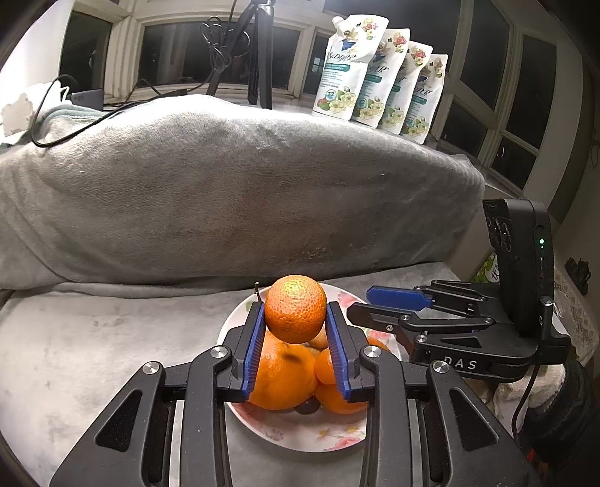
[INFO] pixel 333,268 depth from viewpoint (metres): 0.307
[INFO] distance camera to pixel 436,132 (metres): 1.061
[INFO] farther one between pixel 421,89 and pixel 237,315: pixel 421,89
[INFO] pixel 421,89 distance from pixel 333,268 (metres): 0.425
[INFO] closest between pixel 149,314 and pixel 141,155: pixel 141,155
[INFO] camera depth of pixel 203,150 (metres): 0.159
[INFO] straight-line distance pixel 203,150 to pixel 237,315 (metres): 0.152
